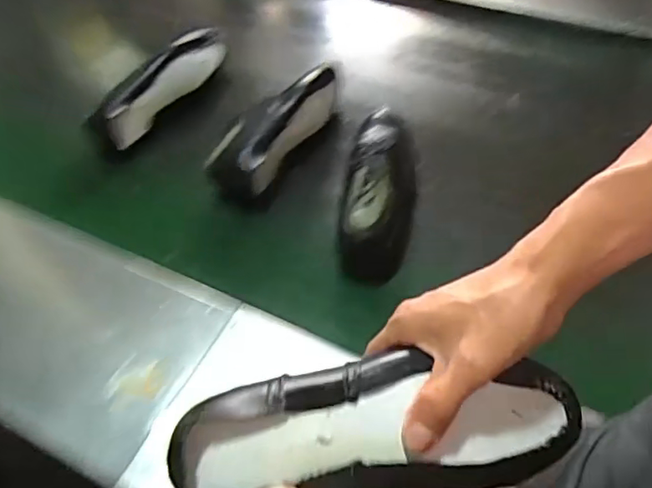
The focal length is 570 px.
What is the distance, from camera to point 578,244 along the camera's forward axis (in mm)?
342

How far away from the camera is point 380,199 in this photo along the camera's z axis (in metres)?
0.69

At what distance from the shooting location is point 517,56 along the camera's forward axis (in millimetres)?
1004

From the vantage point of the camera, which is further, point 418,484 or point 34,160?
point 34,160

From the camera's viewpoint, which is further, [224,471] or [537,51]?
[537,51]

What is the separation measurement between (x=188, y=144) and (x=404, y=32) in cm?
45.4

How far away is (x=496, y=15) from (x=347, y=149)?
447 millimetres

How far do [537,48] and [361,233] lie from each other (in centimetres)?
59.0

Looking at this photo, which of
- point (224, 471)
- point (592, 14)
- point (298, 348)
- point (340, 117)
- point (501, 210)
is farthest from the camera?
point (592, 14)

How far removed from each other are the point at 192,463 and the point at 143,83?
691 millimetres

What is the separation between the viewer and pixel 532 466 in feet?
1.21

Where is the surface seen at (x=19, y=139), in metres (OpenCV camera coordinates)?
(-0.934, -0.320, 1.727)

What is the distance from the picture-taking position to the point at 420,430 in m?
0.34

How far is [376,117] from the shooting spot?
0.86m

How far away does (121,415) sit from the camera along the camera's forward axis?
1.929 ft

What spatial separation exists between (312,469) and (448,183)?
59.0cm

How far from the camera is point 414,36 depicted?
105.7 centimetres

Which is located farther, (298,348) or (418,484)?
(298,348)

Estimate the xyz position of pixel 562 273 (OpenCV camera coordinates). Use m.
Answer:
(0.142, 0.018, 0.341)

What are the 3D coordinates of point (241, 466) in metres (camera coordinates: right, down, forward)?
(-0.050, 0.130, 0.331)

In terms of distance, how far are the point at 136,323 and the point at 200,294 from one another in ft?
0.27

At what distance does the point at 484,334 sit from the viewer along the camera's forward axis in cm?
33.7

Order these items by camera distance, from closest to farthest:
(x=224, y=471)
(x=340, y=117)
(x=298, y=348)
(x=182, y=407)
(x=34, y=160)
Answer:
(x=224, y=471) < (x=182, y=407) < (x=298, y=348) < (x=340, y=117) < (x=34, y=160)
